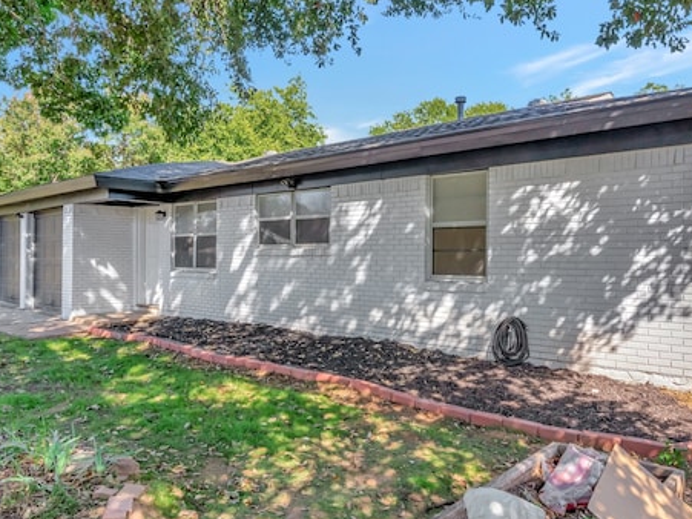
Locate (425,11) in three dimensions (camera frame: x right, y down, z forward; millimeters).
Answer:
(889, -2720, 5636)

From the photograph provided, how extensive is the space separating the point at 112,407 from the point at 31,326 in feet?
23.1

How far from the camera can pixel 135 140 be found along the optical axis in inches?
1168

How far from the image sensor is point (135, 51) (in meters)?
7.20

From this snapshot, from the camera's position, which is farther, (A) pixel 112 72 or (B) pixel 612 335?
(A) pixel 112 72

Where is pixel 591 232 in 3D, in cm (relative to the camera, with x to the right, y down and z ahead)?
(292, -32, 587)

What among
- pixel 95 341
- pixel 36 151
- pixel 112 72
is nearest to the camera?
pixel 112 72

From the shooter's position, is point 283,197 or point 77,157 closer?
point 283,197

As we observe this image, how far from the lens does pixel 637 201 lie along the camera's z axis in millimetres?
5547

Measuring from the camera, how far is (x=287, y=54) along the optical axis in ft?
21.5

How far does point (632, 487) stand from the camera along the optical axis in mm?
2552

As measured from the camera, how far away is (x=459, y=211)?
7.26 metres

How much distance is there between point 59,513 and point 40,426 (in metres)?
2.03

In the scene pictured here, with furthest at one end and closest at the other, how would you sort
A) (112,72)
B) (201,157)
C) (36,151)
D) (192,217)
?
(201,157) > (36,151) > (192,217) > (112,72)

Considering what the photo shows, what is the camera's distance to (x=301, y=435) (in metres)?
4.53

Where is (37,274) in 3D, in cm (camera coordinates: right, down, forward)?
(-787, 39, 1403)

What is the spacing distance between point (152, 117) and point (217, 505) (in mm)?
6276

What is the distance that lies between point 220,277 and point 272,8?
242 inches

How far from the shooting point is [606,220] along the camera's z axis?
227 inches

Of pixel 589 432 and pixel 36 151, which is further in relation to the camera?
pixel 36 151

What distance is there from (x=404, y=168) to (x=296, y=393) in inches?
148

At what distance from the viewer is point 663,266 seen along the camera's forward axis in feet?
17.6

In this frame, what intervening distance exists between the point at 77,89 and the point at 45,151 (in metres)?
16.4
